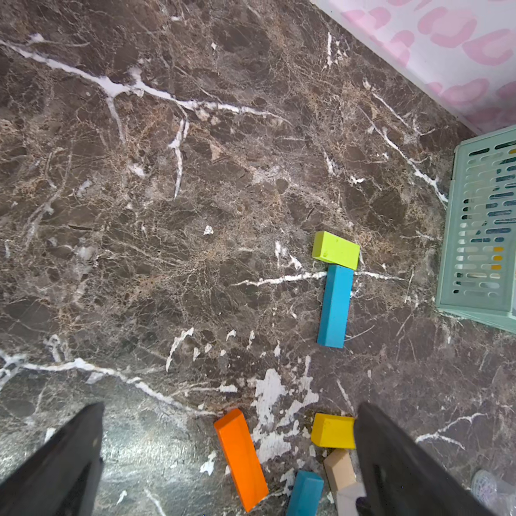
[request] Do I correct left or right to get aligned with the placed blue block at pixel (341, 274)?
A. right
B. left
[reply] A.
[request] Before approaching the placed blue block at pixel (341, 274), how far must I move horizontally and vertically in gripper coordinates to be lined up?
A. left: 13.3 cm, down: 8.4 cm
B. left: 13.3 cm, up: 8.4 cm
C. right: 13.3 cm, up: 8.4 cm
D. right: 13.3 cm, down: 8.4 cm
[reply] D.
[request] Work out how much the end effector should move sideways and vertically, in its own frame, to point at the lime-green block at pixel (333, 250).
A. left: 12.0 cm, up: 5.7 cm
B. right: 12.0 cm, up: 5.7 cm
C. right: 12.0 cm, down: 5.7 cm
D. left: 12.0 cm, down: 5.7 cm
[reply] C.
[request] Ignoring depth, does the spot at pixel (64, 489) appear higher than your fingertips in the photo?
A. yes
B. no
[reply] B.
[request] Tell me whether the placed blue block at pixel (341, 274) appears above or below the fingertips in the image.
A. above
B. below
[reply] A.
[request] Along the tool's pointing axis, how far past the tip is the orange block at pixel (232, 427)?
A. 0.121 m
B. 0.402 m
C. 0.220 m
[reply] A.
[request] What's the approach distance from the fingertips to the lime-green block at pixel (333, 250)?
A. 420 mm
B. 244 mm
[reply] B.
